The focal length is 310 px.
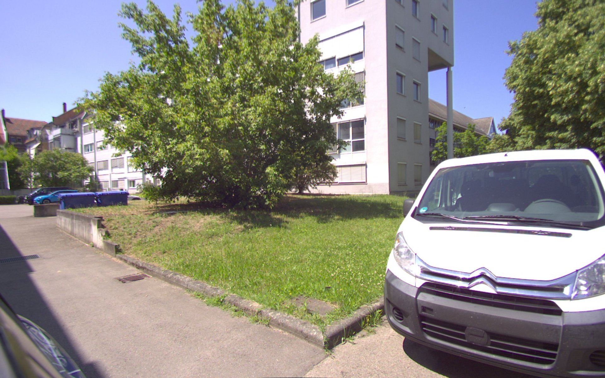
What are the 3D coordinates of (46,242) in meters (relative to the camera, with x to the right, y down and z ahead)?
(-8.50, 1.80, 10.63)

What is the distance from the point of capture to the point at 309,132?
10.5 meters

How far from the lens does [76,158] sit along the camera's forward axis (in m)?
48.8

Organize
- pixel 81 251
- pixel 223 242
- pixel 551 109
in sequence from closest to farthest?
pixel 223 242
pixel 81 251
pixel 551 109

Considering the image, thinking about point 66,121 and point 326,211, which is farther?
point 66,121

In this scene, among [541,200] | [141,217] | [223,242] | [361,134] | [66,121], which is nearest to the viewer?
[541,200]

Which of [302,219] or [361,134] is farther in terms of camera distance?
[361,134]

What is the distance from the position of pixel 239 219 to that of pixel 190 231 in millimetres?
1561

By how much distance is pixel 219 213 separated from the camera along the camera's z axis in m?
11.5

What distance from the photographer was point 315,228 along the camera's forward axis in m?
8.66

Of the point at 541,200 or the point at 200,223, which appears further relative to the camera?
the point at 200,223

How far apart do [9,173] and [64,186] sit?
8.43 m

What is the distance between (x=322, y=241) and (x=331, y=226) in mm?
1449

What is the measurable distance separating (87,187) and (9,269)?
175 feet

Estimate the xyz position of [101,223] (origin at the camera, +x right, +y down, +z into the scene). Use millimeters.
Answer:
(-5769, 1022, 9239)

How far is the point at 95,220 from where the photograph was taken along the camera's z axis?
10047 millimetres

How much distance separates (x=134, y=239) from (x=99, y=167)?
49.3 meters

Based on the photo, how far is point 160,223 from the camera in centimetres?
914

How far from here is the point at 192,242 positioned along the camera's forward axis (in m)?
7.87

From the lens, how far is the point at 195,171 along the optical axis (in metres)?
9.45

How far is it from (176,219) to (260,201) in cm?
265

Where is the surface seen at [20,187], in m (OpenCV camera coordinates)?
(-41.38, -0.06, 47.00)

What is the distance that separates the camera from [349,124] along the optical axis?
22067 mm
